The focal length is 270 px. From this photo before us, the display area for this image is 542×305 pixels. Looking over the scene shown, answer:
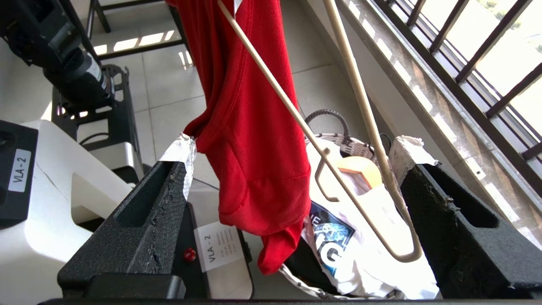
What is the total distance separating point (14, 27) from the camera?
41.1 cm

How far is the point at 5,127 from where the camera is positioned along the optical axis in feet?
0.782

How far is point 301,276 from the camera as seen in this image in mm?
560

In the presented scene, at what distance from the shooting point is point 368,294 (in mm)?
503

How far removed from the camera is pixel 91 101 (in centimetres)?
55.7

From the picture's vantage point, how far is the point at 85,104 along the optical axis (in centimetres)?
55.8

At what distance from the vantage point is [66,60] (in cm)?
49.6

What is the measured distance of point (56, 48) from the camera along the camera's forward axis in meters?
0.453

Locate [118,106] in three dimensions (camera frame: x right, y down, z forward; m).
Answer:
(-0.330, -0.096, 0.578)

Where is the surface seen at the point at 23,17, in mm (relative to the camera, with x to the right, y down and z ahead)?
(-373, -200, 403)

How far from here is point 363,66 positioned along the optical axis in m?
1.104

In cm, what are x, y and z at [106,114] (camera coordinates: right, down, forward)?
(-35.0, -7.9, 56.9)

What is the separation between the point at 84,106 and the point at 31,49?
0.469 feet
